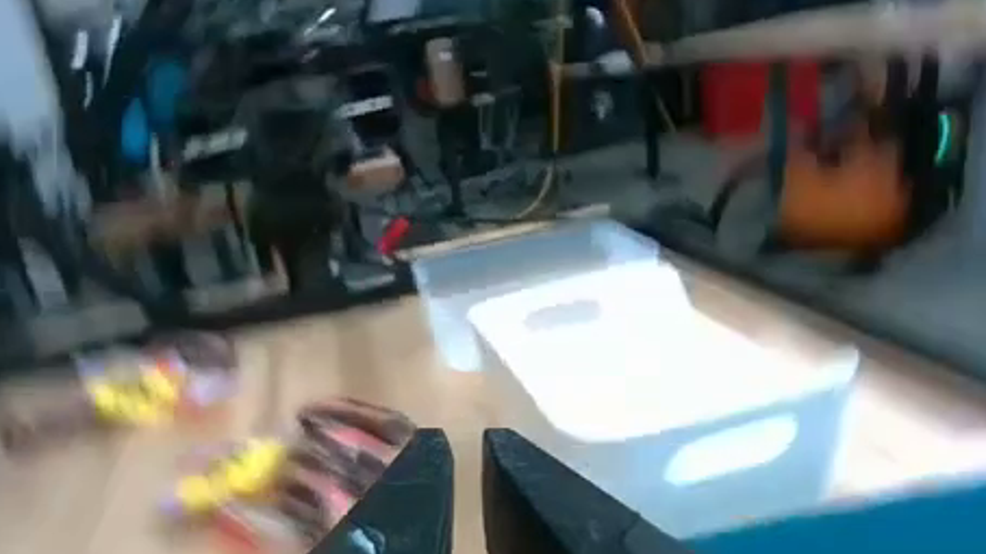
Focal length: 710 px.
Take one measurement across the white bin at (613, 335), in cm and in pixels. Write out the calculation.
Physical size ≈ 21.8 cm
Edges: (472, 308), (828, 471)
Size in pixels = sqrt((828 - 472)^2 + (471 - 308)^2) = 392 px
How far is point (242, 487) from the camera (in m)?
0.428
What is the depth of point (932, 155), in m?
2.744
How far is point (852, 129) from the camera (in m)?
2.859
